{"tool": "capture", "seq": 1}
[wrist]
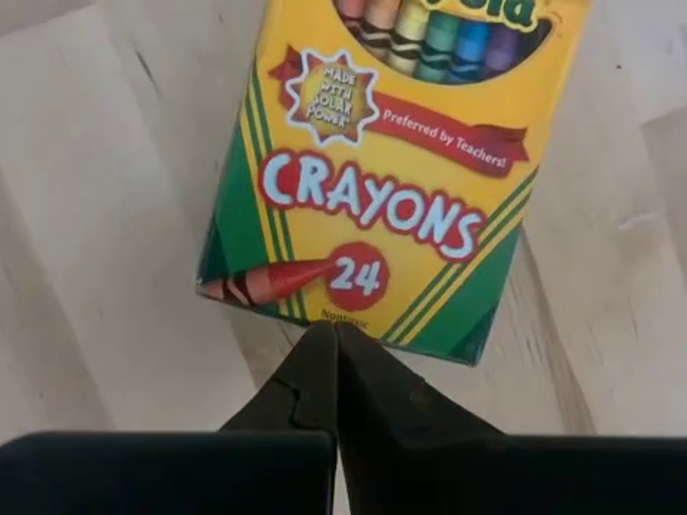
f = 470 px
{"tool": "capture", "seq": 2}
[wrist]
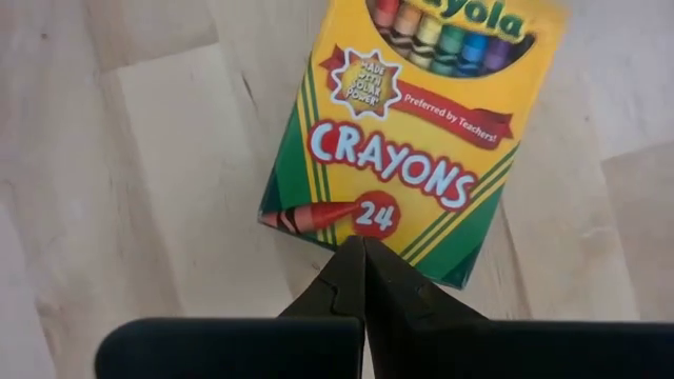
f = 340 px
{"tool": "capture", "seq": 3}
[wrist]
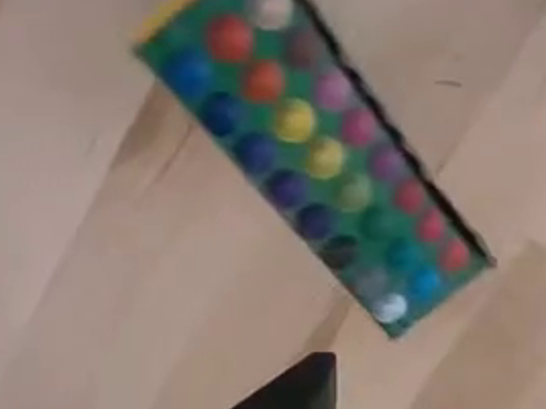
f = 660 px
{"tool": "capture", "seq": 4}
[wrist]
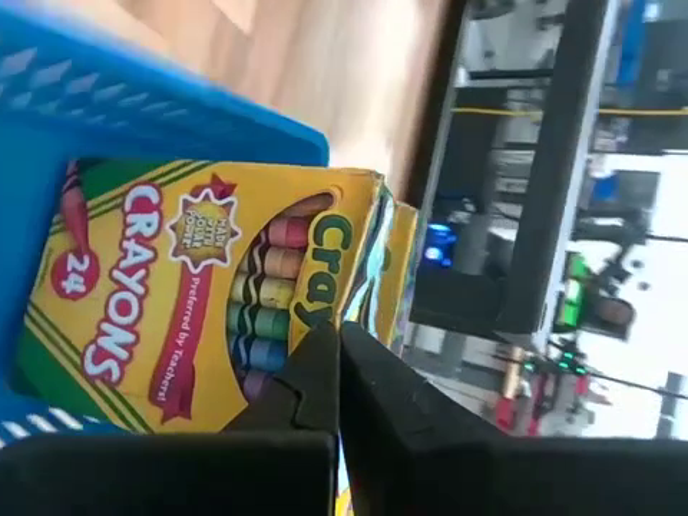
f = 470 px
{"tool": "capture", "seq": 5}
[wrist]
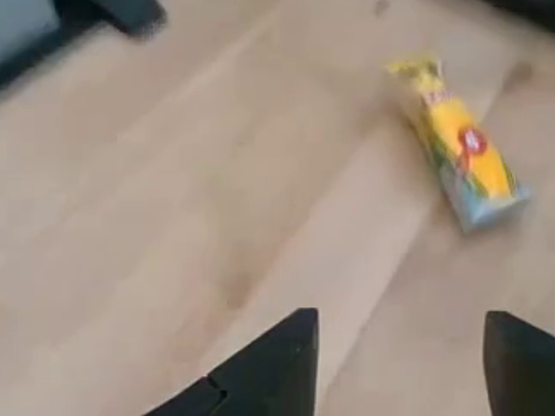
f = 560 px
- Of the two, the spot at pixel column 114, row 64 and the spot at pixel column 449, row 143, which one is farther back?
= spot at pixel column 114, row 64
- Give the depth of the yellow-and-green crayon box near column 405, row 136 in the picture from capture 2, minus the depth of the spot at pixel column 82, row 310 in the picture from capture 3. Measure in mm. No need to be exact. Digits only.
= -113
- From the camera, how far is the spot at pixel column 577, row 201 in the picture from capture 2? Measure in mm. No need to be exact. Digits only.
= 136
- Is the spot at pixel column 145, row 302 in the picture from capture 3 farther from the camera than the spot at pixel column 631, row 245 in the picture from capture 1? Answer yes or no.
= yes
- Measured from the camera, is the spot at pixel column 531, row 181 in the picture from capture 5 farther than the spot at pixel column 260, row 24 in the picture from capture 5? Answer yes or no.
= no
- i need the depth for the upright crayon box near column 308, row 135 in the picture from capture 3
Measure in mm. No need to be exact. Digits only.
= 111
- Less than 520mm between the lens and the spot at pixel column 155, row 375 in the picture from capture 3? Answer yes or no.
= yes
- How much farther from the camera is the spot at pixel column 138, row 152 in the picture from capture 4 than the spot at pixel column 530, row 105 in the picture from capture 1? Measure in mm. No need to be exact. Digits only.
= 39
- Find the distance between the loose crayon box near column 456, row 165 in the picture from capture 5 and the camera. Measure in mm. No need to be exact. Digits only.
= 251
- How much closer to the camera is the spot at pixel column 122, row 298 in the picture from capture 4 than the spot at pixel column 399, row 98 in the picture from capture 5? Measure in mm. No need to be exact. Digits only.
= 168
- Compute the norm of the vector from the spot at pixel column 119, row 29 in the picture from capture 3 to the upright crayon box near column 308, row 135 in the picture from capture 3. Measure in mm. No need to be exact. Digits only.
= 105
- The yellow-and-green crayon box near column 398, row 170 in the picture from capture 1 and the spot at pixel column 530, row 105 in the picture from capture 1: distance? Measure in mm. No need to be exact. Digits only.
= 34
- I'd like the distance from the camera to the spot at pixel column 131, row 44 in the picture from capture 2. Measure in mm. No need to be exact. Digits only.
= 122
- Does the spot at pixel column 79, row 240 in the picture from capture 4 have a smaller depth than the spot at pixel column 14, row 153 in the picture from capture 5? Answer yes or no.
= yes
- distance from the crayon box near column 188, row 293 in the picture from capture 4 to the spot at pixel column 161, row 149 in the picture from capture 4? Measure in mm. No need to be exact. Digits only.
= 58
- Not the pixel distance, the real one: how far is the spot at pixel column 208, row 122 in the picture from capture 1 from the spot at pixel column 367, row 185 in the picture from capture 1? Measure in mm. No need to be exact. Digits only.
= 49
